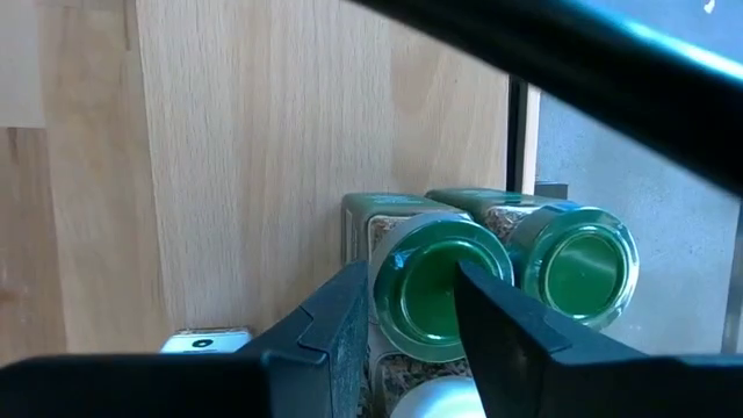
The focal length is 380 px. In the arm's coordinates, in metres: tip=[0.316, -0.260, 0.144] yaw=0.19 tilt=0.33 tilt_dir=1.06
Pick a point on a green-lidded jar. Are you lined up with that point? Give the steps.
Green-lidded jar: pixel (439, 289)
Going straight down, the gripper lands at: (414, 274)
Offset right in the image ≈ 0.006 m
Offset up in the image ≈ -0.004 m
Image right, in the arm's axes = (cos(yaw), sin(yaw)) = (cos(0.19), sin(0.19)) = (0.982, 0.189)
Image up, in the arm's axes = (-sin(yaw), cos(yaw)) = (-0.189, 0.982)
Move = offset right × image right + offset up × image up = 0.006 × (0.982, 0.189) + (-0.004) × (-0.189, 0.982) = (0.007, -0.003) m
New position = tip + move = (0.316, -0.260) + (0.007, -0.003) = (0.323, -0.263) m
Distance to move = √(0.007² + (-0.003)²) = 0.008 m
Lined up (within 0.02 m)? 0.008 < 0.02, so yes
